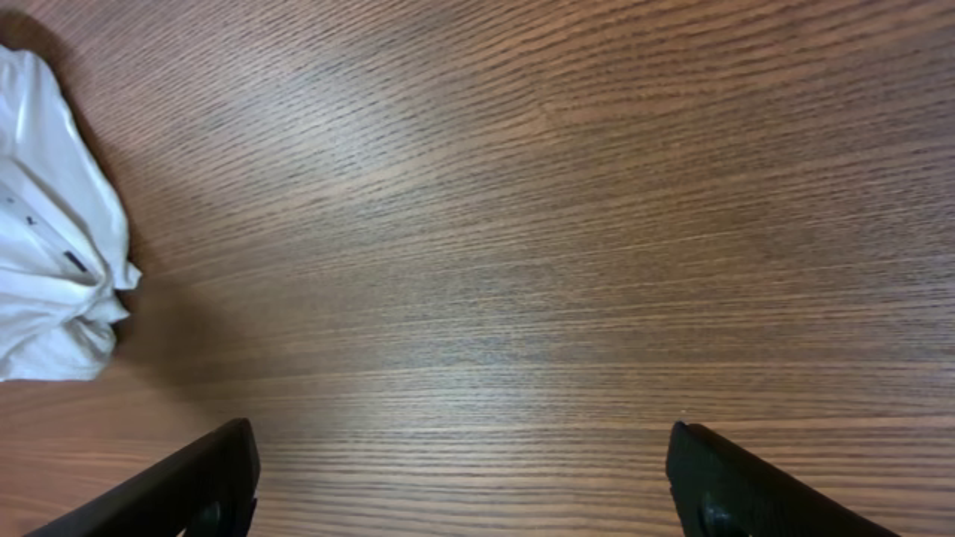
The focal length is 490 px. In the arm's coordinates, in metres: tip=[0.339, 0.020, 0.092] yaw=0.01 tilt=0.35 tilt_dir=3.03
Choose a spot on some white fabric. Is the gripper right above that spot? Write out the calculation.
White fabric: at (61, 209)
Spot straight below the gripper: (567, 261)
Error right in the image ≈ -0.292 m
Error up in the image ≈ -0.007 m, after correcting for the viewing angle (in raw pixels, the point is above the landing spot)
Image right, in the arm's axes = (cos(yaw), sin(yaw)) = (cos(0.01), sin(0.01)) = (1.000, 0.010)
Image up, in the arm's axes = (-sin(yaw), cos(yaw)) = (-0.010, 1.000)
Move = error right × image right + error up × image up = -0.292 × (1.000, 0.010) + (-0.007) × (-0.010, 1.000) = (-0.292, -0.010) m
Goal = tip + move = (0.339, 0.020) + (-0.292, -0.010) = (0.047, 0.010) m
Distance to move = √((-0.292)² + (-0.010)²) = 0.292 m
Lined up (within 0.02 m)? 0.292 ≥ 0.02, so no
